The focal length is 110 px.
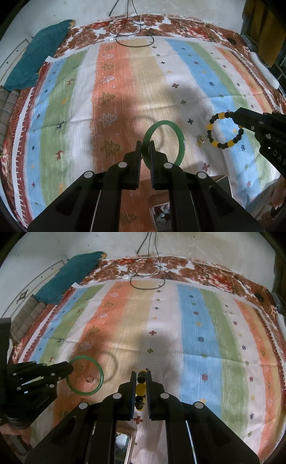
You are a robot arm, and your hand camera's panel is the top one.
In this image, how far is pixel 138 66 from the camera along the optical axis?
0.332m

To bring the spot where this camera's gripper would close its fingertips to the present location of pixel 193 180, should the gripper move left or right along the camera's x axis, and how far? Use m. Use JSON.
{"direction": "right", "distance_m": 0.036}

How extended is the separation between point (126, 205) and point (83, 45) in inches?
27.16

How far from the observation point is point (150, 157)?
0.317 ft

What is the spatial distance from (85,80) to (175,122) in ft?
0.976

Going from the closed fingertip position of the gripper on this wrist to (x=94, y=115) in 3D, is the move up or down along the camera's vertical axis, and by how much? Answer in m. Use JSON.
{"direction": "up", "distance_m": 0.040}

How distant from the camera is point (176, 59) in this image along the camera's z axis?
0.364 m

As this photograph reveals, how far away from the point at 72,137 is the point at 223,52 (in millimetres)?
857

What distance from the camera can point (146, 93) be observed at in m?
0.282

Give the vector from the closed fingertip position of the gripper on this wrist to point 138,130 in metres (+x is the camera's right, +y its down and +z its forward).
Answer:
(-0.013, -0.007, 0.104)

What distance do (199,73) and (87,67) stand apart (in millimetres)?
407

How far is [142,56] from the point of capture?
0.361 meters

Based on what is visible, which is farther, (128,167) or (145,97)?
(145,97)

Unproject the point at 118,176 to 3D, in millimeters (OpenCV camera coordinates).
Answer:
(-18, 41, 67)

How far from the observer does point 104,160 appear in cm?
19.8

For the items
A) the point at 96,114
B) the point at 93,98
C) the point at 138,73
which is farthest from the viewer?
the point at 138,73

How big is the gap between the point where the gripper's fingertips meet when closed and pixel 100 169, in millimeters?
125

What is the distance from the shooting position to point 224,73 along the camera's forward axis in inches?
13.98

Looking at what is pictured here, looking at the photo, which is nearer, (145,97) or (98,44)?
(145,97)

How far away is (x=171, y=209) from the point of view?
0.045m

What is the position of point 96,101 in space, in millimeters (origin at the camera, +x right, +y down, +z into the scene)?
(-125, -43, 264)

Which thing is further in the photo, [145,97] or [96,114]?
[145,97]

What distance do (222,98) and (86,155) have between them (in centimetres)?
40.6

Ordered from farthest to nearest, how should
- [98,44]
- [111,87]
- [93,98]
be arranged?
1. [98,44]
2. [111,87]
3. [93,98]

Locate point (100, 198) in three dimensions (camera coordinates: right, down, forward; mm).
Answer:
(-24, 45, 45)

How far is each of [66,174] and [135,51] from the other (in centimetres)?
46.2

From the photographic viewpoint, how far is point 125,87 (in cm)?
28.8
